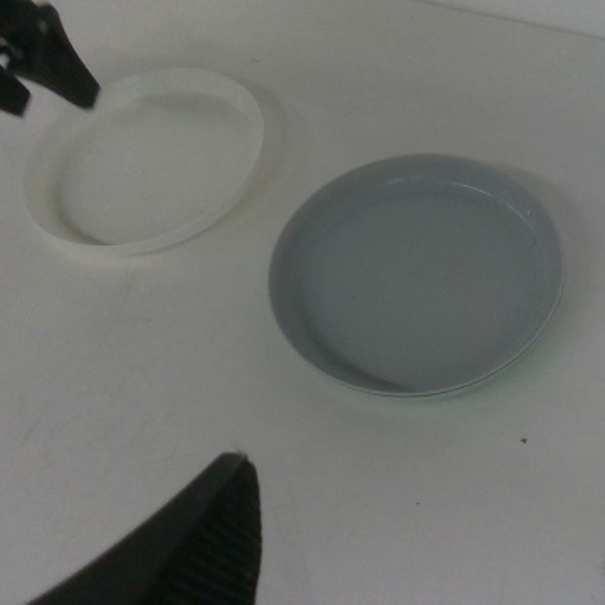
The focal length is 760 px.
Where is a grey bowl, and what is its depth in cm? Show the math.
Pixel: (417, 274)
Edges: (269, 275), (562, 275)
Size in pixels = 562 - 269 = 293 px
True size ≈ 18.4 cm
Depth = focal length * true size / size in pixels = 760 * 18.4 / 293 = 47.7 cm
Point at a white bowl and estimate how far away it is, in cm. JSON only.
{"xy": [148, 160], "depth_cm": 59.8}
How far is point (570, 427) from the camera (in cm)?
41.8
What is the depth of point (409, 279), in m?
0.486
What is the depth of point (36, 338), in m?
0.517
